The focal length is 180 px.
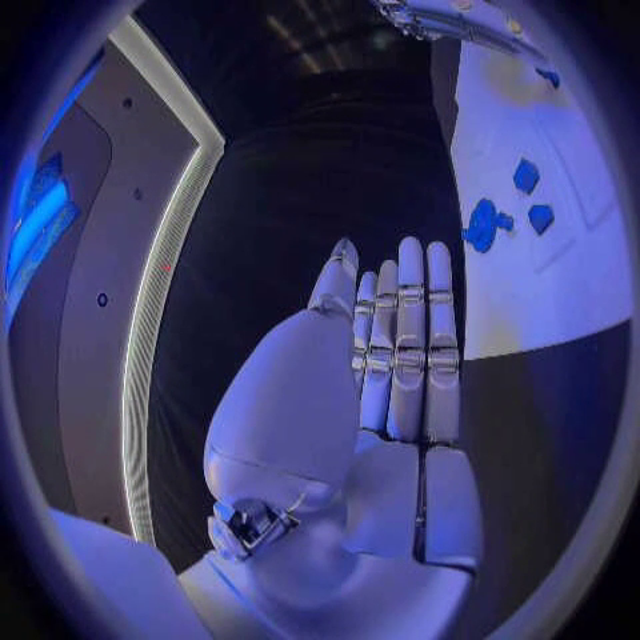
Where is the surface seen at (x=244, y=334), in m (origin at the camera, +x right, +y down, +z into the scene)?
(-0.357, 0.057, 0.785)

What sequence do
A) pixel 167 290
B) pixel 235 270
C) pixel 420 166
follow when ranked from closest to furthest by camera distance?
pixel 420 166 < pixel 235 270 < pixel 167 290

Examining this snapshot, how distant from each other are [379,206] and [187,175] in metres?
1.686

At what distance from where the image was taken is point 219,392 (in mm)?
779

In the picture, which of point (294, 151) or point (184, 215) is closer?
point (294, 151)

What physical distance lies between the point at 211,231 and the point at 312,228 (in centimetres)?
81.6

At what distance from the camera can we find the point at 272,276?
2.574 feet

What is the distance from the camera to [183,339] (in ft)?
3.164

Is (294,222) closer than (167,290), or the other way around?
(294,222)

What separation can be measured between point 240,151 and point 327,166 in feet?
3.155

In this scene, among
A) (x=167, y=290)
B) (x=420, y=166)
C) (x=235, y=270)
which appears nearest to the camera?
(x=420, y=166)

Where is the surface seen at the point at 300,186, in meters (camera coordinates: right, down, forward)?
(-0.110, -0.552, 0.836)

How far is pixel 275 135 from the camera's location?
104.9 cm

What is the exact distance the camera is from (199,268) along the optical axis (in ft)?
3.389

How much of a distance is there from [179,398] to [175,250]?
0.980m

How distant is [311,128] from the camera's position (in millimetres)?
925

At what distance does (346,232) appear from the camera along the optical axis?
0.695 meters

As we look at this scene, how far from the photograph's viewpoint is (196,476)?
0.703 metres

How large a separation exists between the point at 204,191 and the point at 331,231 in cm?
139.6

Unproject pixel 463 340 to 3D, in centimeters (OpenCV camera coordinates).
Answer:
(23.7, 3.0, 24.5)

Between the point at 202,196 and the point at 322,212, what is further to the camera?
the point at 202,196

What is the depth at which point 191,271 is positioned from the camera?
107.0 cm

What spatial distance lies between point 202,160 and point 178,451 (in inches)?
75.76
